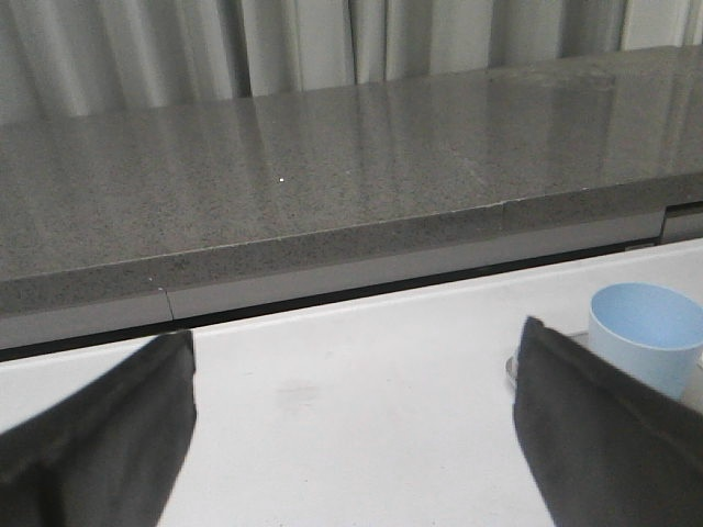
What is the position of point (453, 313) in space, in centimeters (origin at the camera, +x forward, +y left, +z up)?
(58.2, -10.9, -8.0)

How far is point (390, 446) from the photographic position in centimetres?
43.8

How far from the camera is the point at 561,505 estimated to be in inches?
3.74

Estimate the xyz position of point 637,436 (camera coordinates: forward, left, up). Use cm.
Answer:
(7.7, -4.0, -2.8)

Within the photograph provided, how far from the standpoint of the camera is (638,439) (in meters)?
0.08

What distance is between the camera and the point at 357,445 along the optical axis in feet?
1.45

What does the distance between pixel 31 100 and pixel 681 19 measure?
1346mm

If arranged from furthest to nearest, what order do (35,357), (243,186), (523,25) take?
1. (523,25)
2. (243,186)
3. (35,357)

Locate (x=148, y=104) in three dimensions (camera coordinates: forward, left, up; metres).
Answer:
(1.072, 0.403, 0.266)

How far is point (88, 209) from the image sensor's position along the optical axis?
66.3 cm

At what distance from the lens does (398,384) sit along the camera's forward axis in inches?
19.53

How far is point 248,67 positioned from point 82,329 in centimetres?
67.5

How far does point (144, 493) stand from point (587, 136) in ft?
2.52

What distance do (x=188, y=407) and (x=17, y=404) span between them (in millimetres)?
508

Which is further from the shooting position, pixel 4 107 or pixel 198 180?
pixel 4 107

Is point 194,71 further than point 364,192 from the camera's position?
Yes

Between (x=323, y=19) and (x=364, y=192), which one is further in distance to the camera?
(x=323, y=19)

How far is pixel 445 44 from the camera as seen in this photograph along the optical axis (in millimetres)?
1165

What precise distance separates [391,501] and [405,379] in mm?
123

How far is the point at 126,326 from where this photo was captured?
58.5cm

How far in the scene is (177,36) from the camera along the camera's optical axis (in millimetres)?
1044

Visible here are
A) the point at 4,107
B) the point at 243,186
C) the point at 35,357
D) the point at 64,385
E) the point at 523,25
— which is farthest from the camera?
the point at 523,25

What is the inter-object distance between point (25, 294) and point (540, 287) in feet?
1.78
